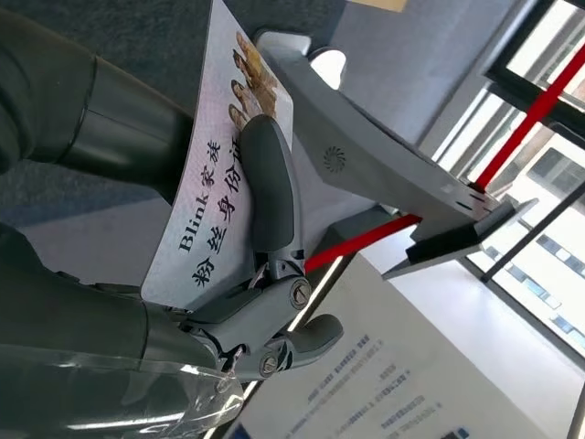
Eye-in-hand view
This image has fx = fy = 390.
Camera-to-surface at [103, 198] range? Report lengths in feet.
Answer:
around 4.5 ft
Okay, the surface at [335, 159] versus the surface at [416, 401]: which one's closer to the camera?
Answer:
the surface at [335, 159]
What's the 3D distance the surface at [560, 392] to the surface at [335, 159]? Report lengths in feet.
Answer:
around 9.6 ft
Find the distance between the surface at [560, 392] and the camera. Report lengths in feet.
Answer:
around 9.9 ft
How far from the camera would you say the surface at [454, 345] is? Report lengths in feet.
Answer:
around 9.2 ft
Is the separation between the surface at [440, 422] and the camera under 20 ft? True or false?
Answer:
true
